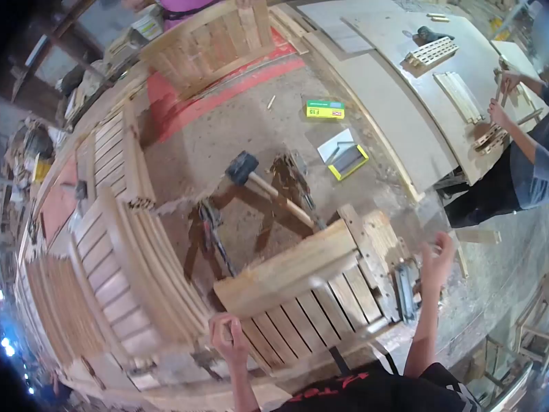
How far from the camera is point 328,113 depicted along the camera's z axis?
61.5 centimetres

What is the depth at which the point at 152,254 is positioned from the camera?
51.3 centimetres

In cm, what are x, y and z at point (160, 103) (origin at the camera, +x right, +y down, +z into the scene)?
(-48.2, -42.0, 71.0)

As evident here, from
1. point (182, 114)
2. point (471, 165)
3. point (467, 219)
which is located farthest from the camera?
point (467, 219)

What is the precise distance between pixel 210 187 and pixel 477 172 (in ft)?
3.030

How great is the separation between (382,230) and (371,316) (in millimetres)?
274

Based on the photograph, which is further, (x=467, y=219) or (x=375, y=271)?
(x=467, y=219)

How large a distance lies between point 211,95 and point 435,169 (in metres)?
0.841

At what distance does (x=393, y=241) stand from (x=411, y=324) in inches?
11.28

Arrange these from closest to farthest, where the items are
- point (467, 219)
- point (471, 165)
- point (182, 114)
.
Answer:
point (471, 165)
point (182, 114)
point (467, 219)

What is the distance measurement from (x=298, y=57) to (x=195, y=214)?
0.684 meters

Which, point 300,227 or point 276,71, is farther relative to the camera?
point 276,71

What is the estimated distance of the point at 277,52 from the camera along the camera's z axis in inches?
26.21

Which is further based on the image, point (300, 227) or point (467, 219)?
point (467, 219)

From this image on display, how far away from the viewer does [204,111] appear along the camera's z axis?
686 millimetres

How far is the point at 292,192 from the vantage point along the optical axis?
629mm

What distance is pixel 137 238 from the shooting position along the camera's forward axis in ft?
1.542

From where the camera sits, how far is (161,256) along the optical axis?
1.811 feet

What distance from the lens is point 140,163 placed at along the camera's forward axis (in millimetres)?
646

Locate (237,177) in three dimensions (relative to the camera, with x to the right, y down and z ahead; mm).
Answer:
(-108, -82, 611)

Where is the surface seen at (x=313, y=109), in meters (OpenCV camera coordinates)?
(0.119, -0.309, 0.622)

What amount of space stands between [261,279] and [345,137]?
482 millimetres

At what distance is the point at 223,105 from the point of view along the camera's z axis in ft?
2.242
